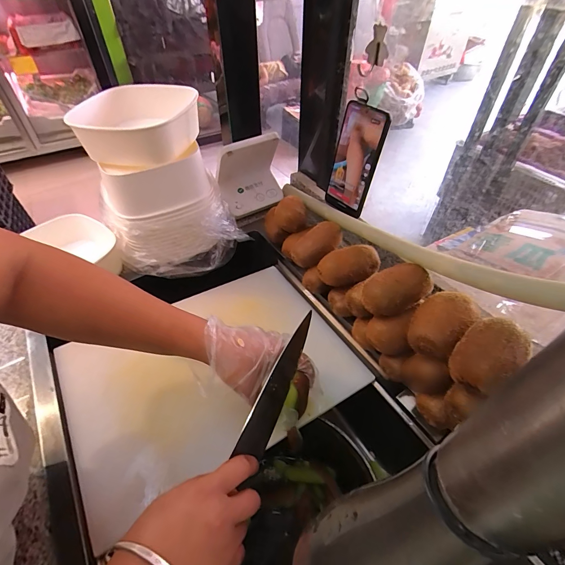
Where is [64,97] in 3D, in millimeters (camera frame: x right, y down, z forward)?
(-1485, -1259, 2230)

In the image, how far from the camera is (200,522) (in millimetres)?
250

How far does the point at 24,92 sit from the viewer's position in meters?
2.09

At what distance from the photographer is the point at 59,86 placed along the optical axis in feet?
7.22

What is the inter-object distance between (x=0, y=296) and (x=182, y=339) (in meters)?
0.16

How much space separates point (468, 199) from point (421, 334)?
0.19 metres

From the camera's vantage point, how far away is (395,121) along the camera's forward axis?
7.641ft

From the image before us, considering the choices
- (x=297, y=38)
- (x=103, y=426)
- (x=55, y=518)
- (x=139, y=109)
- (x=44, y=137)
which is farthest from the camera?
(x=297, y=38)

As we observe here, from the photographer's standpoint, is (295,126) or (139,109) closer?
(139,109)

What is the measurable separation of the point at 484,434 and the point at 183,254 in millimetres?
513

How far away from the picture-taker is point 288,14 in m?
2.33

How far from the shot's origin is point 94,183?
2144 mm

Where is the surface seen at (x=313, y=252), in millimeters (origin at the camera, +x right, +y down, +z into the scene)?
(44, -44, 478)

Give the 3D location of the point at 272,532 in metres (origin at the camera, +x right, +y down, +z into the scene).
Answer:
(-0.014, 0.360, 0.478)

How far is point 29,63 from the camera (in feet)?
6.56

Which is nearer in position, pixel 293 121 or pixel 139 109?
pixel 139 109

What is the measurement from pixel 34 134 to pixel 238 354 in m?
2.53

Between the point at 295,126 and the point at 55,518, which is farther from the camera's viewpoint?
the point at 295,126

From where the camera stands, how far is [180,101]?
1.702ft

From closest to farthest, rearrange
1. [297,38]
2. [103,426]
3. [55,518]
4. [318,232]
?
1. [55,518]
2. [103,426]
3. [318,232]
4. [297,38]

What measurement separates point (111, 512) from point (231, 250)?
1.291 feet

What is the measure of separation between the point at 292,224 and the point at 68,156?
226.1 cm

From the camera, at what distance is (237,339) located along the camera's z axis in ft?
1.16
